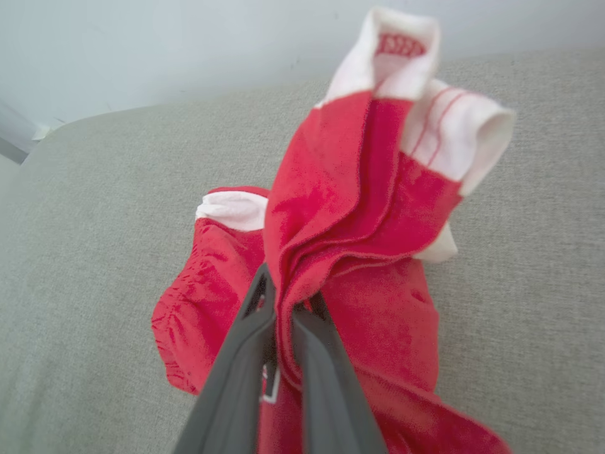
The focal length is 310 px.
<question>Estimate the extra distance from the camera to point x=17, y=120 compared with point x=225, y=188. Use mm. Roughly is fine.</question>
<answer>566 millimetres</answer>
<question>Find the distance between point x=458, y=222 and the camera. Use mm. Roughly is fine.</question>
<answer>190 millimetres</answer>
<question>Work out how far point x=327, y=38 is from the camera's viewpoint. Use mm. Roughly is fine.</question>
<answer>483 millimetres</answer>
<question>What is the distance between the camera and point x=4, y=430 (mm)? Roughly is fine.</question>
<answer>253 millimetres</answer>
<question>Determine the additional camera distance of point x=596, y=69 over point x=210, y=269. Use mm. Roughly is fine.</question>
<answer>43 millimetres</answer>
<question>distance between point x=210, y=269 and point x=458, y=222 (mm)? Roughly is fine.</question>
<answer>152 millimetres</answer>
